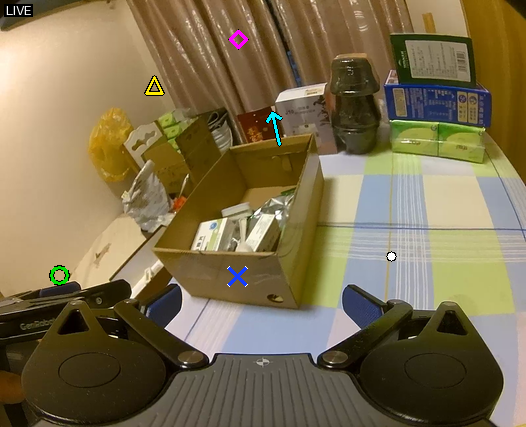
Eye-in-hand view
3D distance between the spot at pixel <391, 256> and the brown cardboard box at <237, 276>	248 mm
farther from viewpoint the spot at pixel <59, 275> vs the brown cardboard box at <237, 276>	the spot at pixel <59, 275>
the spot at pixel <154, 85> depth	1599 mm
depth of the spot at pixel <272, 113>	621 mm
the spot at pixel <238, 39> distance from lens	1236 mm
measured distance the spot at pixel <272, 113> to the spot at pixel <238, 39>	1108 mm
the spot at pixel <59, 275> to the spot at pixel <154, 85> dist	1563 mm
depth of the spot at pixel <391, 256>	360 mm
